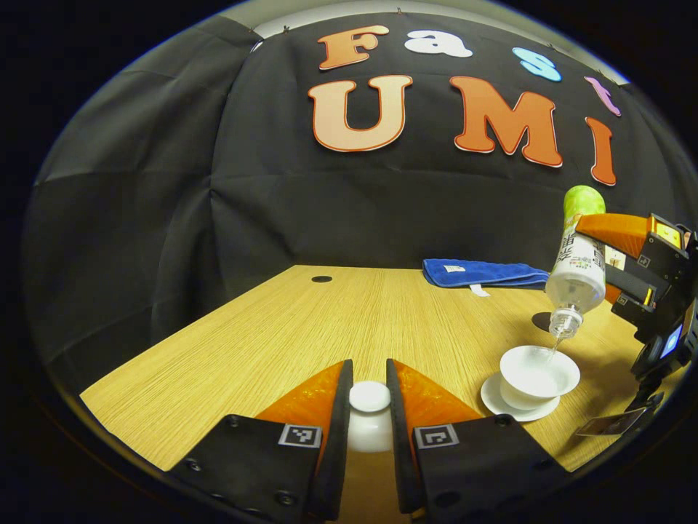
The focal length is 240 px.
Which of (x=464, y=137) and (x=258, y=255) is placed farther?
(x=258, y=255)

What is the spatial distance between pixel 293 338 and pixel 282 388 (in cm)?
11.4

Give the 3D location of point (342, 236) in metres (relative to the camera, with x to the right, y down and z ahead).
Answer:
(-0.019, -0.086, 0.695)

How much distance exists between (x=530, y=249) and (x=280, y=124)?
90.7 cm

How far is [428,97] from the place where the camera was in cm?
48.5

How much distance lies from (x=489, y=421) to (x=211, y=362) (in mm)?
306

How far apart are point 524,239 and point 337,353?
2.182ft

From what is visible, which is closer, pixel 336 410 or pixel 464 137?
pixel 336 410

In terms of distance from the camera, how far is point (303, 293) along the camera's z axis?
51.5 centimetres

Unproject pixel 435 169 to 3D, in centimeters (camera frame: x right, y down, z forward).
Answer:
(23.5, -29.7, 57.1)

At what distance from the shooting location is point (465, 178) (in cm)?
56.2

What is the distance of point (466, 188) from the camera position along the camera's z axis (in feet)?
1.88

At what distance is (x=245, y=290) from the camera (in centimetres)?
76.9

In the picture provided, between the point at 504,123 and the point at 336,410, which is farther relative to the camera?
the point at 504,123

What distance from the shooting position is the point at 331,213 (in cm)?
67.0

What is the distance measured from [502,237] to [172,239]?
96.4 cm

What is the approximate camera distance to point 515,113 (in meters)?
0.42

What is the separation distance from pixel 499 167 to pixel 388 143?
333 mm

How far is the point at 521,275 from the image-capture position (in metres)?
0.50

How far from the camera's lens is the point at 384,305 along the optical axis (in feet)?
1.48

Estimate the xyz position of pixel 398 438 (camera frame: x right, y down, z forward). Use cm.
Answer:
(1.7, 7.5, 6.2)
